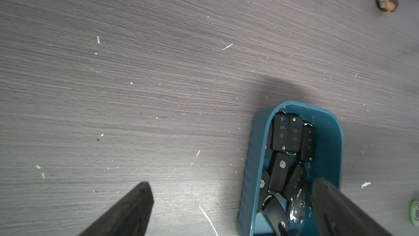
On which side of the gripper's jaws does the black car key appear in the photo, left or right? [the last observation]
Right.
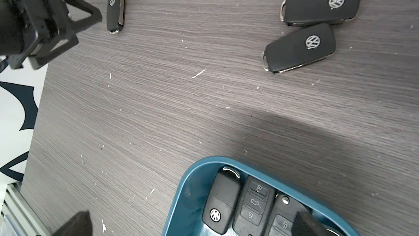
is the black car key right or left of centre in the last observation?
Right.
